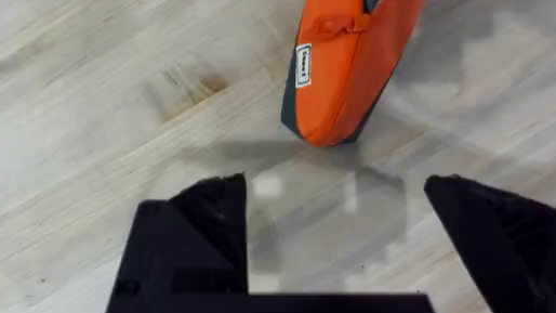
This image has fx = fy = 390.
The photo places the bag at x=354, y=49 at a depth of 302mm.
Along the camera's viewing axis, point x=457, y=283 is 391mm out.
From the lens, point x=291, y=30 is about 394mm away.
In camera coordinates, point x=172, y=188 has a depth of 377mm.
The range from the camera to point x=530, y=25 is 411mm.
The photo places point x=287, y=127 at a depth of 387mm.
